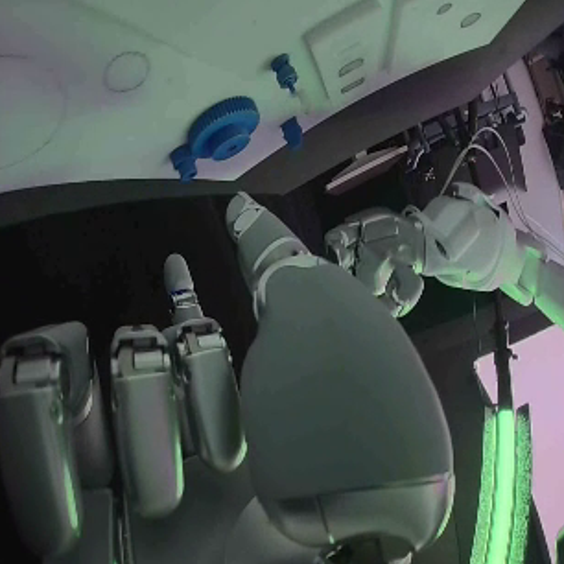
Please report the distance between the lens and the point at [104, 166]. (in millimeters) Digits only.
141

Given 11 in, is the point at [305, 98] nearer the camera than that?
yes

